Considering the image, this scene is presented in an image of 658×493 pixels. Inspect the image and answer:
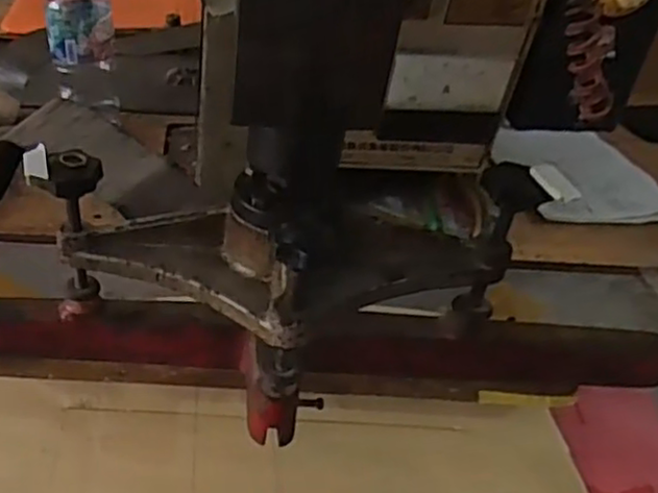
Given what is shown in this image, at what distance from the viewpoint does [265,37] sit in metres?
0.318

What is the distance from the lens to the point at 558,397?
510 millimetres

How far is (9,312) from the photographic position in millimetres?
410

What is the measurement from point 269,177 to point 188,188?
107 millimetres

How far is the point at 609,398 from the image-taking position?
57.6 cm

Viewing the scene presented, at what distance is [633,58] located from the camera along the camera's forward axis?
66.1 centimetres

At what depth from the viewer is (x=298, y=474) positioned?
1.503ft

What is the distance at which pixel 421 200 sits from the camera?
2.467 feet

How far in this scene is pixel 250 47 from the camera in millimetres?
321

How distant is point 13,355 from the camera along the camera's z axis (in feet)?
1.402

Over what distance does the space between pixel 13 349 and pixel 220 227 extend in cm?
15.9

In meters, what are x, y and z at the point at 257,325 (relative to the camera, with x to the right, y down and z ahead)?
(-0.039, 0.041, 0.366)

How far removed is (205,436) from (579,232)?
45.6 centimetres

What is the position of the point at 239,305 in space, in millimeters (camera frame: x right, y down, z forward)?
(-49, 31, 372)

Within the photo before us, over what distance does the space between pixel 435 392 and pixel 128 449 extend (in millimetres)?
209

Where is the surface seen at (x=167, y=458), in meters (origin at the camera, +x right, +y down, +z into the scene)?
(-0.107, 0.141, 0.451)
